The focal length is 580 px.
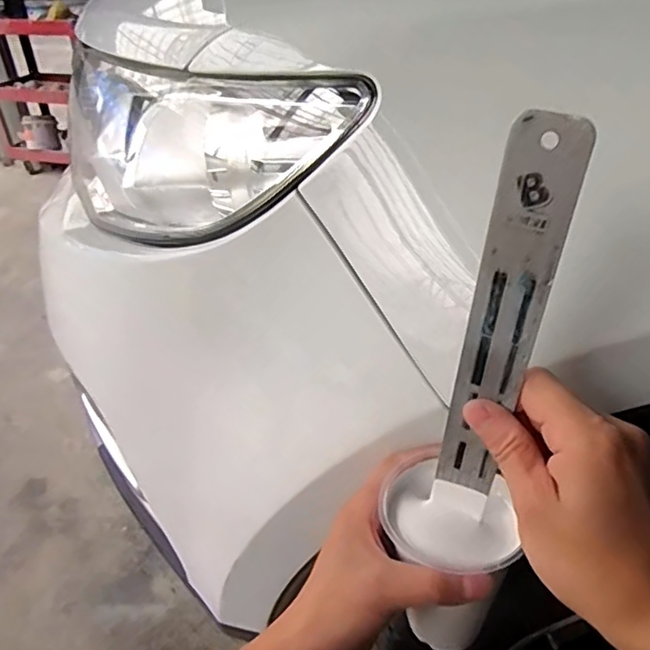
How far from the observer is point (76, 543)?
3.834ft

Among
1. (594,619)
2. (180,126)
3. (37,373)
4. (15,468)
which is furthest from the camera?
(37,373)

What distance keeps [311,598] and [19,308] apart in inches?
69.34

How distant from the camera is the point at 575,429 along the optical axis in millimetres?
255

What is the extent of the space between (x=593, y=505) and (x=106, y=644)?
1038 millimetres

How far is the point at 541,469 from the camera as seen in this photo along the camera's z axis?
0.270 meters

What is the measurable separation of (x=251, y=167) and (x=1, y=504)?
3.751ft

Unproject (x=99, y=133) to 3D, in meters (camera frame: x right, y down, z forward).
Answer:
(-0.262, -0.222, 0.669)

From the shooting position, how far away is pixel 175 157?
1.864 ft

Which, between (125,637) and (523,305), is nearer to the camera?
(523,305)

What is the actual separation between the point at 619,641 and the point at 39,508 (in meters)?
1.257

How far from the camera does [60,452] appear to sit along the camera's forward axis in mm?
1406

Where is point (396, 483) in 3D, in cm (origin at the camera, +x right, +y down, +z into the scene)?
(4.5, 10.0, 36.3)

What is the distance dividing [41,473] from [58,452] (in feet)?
0.200

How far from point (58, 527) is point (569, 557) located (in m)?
1.198

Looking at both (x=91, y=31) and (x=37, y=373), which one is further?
(x=37, y=373)

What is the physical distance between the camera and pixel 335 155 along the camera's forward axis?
0.369m

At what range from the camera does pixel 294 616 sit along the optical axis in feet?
1.066

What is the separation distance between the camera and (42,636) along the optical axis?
1.017 metres

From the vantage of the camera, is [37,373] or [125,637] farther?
[37,373]

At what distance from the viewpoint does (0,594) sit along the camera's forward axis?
3.531 feet

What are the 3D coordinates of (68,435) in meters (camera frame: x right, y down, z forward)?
(-0.644, 0.277, 1.442)

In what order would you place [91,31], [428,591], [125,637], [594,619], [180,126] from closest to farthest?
[594,619] → [428,591] → [180,126] → [91,31] → [125,637]
